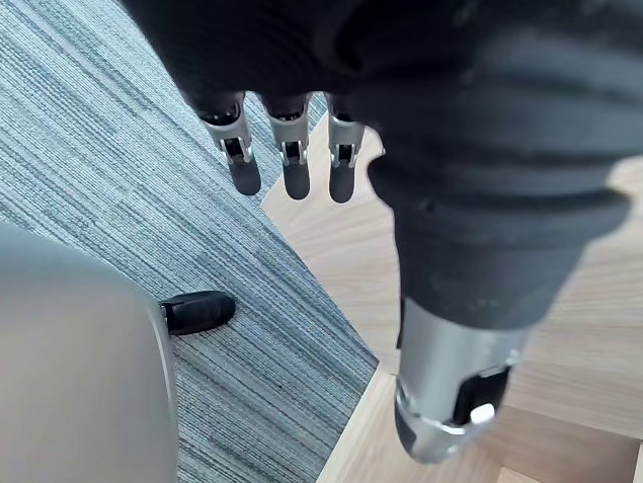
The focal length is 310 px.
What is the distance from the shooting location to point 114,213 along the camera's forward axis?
0.536 meters

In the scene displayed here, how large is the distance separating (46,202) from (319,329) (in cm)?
51.6

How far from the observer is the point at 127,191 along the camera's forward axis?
0.551 metres

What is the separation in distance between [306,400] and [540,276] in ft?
2.080

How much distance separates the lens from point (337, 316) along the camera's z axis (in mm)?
664

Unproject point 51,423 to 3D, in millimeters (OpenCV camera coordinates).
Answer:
(-130, 88, 148)

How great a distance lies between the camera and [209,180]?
61.5 centimetres

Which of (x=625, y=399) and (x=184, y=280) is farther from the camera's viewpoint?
(x=184, y=280)

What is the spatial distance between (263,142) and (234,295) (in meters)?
0.336

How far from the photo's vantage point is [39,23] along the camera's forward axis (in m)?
0.547

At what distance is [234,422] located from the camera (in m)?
0.539

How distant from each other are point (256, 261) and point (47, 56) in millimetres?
499

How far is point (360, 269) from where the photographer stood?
1.500 feet

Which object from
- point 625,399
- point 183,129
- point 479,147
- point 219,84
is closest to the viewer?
point 479,147

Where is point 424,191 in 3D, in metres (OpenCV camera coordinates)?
(0.016, -0.008, 0.048)

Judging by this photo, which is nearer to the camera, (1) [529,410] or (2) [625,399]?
(2) [625,399]

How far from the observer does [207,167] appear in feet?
2.029
